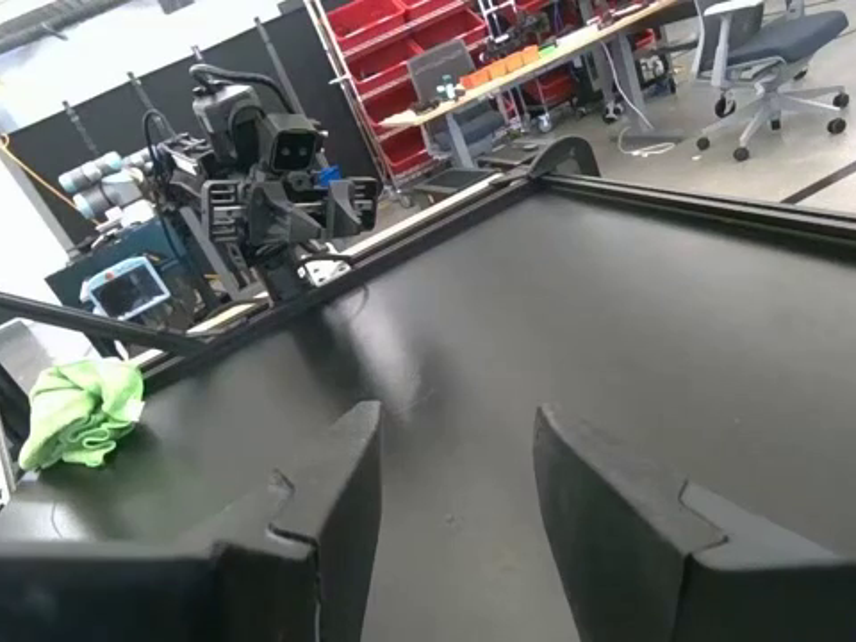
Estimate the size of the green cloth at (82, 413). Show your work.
Physical span ~ 11.4 cm
Opposite edges: (30, 417), (140, 410)
Span in pixels = sqrt((140 - 30)**2 + (417 - 410)**2) = 110 px
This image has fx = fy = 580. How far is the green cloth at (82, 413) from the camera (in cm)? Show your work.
Distance = focal length * physical span / span in pixels = 580 * 11.4 / 110 = 60.1 cm
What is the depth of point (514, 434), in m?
0.387
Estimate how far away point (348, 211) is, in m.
0.583
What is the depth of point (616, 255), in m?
0.550
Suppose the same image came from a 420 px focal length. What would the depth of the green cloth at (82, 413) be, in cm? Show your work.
Distance = focal length * physical span / span in pixels = 420 * 11.4 / 110 = 43.5 cm
